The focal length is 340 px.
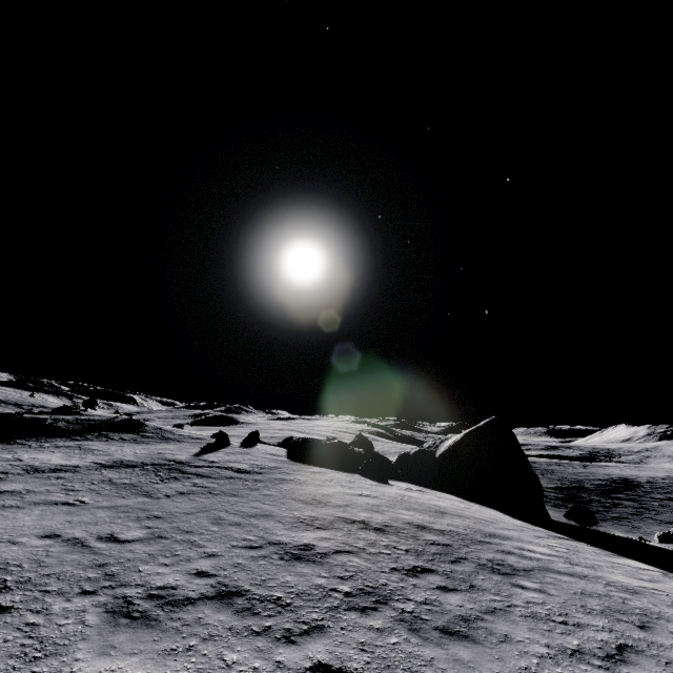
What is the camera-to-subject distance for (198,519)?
11836 millimetres

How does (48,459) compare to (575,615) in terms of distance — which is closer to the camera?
(575,615)

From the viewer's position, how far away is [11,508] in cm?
1178

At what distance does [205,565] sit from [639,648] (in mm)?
9310

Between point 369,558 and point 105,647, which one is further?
point 369,558

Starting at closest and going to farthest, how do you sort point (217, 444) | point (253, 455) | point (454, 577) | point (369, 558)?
point (454, 577) < point (369, 558) < point (253, 455) < point (217, 444)

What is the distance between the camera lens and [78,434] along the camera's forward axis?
3042 cm

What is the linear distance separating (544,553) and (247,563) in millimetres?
9901

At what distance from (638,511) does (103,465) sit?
56.6 meters

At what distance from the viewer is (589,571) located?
32.9 ft

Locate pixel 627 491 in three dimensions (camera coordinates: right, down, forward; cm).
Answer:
(4220, 2251, 4884)

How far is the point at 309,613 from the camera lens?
6730mm

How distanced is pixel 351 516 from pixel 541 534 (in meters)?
8.55

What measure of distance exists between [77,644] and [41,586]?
2.57 meters

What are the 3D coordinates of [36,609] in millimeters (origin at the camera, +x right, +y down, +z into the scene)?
(-5597, 5087, 6273)

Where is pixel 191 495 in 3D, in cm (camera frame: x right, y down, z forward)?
(-640, 705, 1489)

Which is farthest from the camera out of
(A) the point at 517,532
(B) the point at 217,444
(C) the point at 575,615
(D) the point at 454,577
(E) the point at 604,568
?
(B) the point at 217,444

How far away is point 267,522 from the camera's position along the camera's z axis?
1207 centimetres

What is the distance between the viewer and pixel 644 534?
33.7 meters

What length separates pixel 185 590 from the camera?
23.9 ft

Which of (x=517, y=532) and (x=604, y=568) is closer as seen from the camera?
(x=604, y=568)

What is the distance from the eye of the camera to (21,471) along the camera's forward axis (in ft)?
57.2

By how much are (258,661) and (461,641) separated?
11.9 ft
